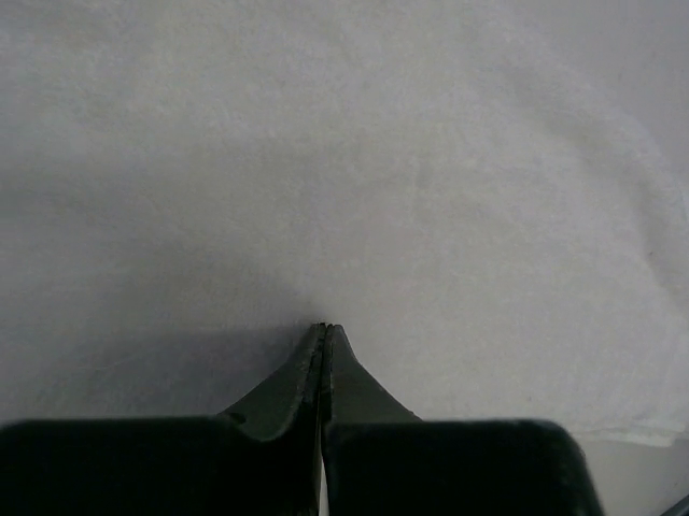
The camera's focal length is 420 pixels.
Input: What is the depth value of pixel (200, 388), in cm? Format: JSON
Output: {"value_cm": 14}
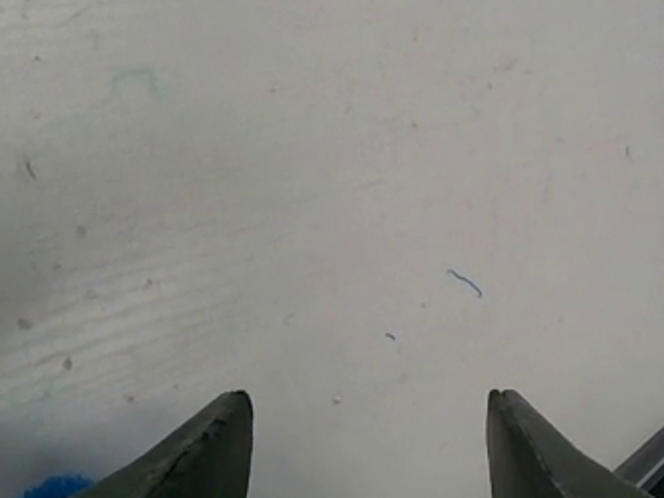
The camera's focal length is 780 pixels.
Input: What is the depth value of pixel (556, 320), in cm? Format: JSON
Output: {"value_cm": 35}
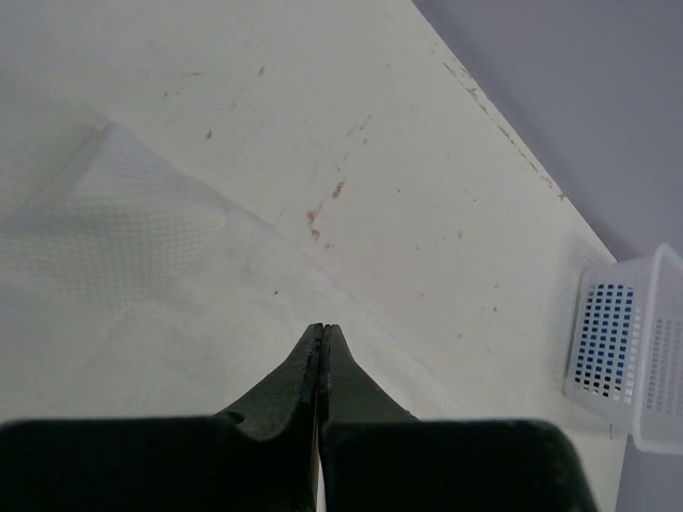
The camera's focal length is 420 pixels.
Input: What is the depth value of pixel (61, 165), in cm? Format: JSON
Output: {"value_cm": 22}
